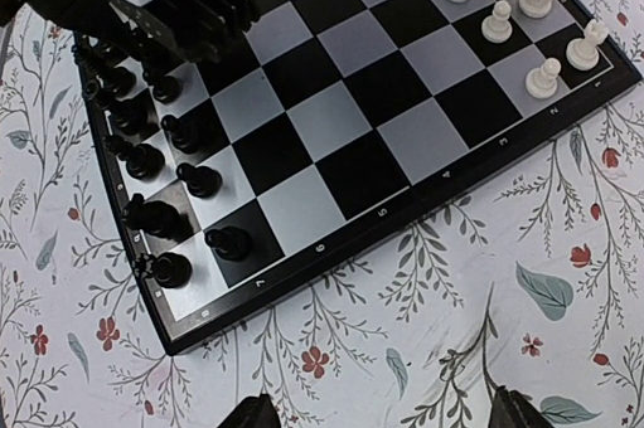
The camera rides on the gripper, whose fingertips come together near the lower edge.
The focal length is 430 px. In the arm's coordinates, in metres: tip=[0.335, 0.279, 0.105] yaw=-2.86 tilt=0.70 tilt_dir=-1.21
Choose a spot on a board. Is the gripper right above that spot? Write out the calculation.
Board: at (366, 103)
Spot straight below the gripper: (394, 362)
Offset right in the picture ≈ -0.009 m
Offset up in the picture ≈ 0.120 m
Picture right, in the arm's axes = (cos(yaw), sin(yaw)) = (cos(-2.86), sin(-2.86)) = (-0.961, -0.278)
Picture up, in the arm's axes = (-sin(yaw), cos(yaw)) = (0.278, -0.961)
Move = offset right · picture right + offset up · picture up = -0.009 · (-0.961, -0.278) + 0.120 · (0.278, -0.961) = (0.042, -0.113) m
Target = tip + move = (0.335, 0.279) + (0.042, -0.113) = (0.377, 0.166) m
Length of the move = √(0.042² + (-0.113)²) = 0.121 m
Lined up (within 0.02 m)? 0.121 ≥ 0.02, so no
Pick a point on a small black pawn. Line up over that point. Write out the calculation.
Small black pawn: at (184, 132)
Spot straight below the gripper: (394, 362)
Offset right in the picture ≈ -0.099 m
Offset up in the picture ≈ 0.110 m
Picture right, in the arm's axes = (cos(yaw), sin(yaw)) = (cos(-2.86), sin(-2.86)) = (-0.961, -0.278)
Picture up, in the arm's axes = (-sin(yaw), cos(yaw)) = (0.278, -0.961)
Move = offset right · picture right + offset up · picture up = -0.099 · (-0.961, -0.278) + 0.110 · (0.278, -0.961) = (0.126, -0.078) m
Target = tip + move = (0.335, 0.279) + (0.126, -0.078) = (0.461, 0.201) m
Length of the move = √(0.126² + (-0.078)²) = 0.148 m
Lined up to begin with (within 0.02 m)? 0.148 ≥ 0.02, so no
